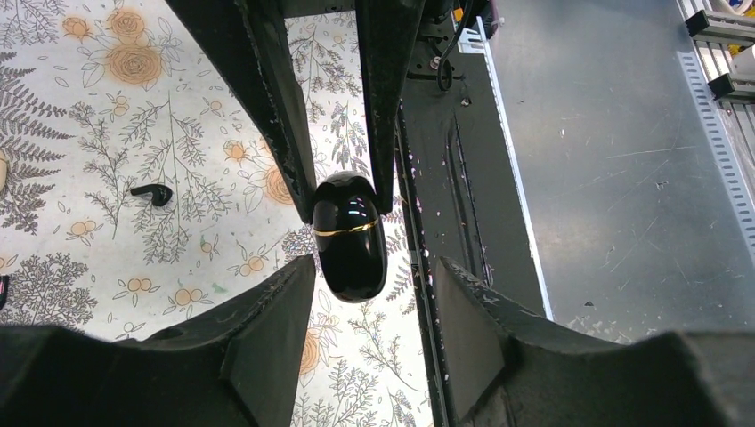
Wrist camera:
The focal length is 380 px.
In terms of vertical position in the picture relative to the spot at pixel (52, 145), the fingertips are further down.
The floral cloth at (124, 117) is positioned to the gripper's left.
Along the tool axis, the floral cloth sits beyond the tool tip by 19.2 centimetres.
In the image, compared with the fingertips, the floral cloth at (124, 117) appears higher.
